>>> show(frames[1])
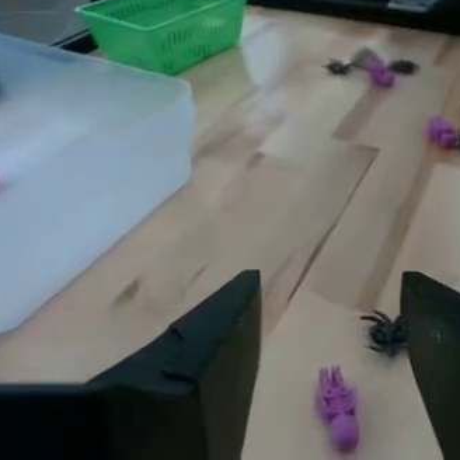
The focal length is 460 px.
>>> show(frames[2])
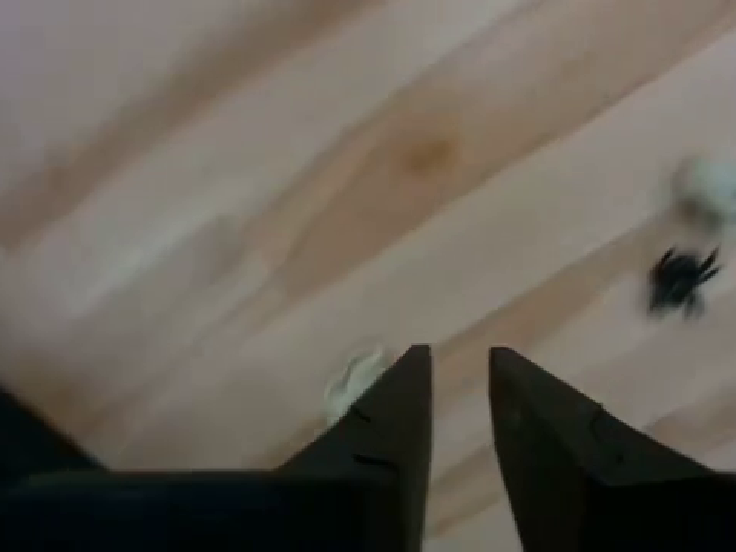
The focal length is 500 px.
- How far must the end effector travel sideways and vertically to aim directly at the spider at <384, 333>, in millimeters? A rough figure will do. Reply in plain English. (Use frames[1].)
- 36 mm right and 79 mm down, then it's aligned.
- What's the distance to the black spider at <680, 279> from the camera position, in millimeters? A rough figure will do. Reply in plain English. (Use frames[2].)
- 190 mm or so.
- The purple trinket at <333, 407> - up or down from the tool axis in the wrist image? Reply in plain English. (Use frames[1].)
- Down, in its own frame.
